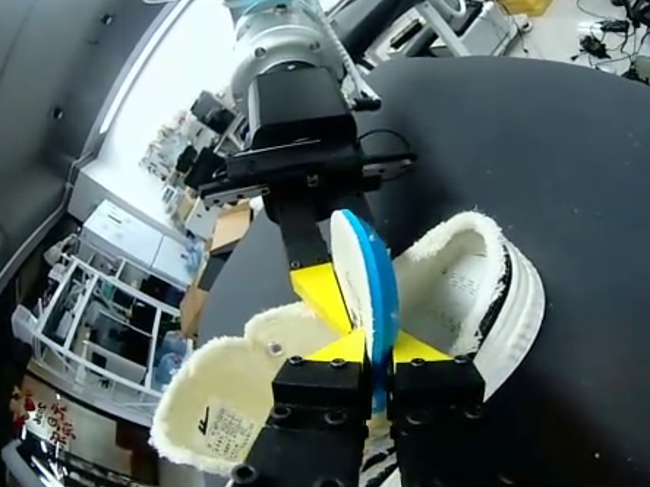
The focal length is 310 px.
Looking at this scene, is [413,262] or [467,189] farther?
[467,189]

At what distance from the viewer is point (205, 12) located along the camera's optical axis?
10.856 feet

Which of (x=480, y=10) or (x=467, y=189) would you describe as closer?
(x=467, y=189)

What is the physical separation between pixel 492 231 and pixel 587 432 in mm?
112

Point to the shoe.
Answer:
(473, 293)

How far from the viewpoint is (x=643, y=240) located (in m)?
0.091

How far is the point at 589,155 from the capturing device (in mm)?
132

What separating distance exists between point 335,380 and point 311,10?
0.904 ft

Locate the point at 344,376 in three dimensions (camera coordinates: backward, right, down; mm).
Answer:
(-80, 4, 37)

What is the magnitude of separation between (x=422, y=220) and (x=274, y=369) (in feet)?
0.521

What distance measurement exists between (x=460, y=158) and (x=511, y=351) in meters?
0.171

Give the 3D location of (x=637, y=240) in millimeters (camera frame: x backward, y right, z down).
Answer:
(-94, 152, 3)

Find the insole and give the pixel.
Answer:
(366, 278)

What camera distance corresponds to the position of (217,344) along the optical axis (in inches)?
5.27

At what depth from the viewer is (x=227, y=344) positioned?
13.6 centimetres

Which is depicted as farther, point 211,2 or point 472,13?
point 211,2

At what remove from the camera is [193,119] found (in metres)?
4.113

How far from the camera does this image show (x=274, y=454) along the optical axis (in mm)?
60

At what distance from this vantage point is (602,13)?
775 millimetres
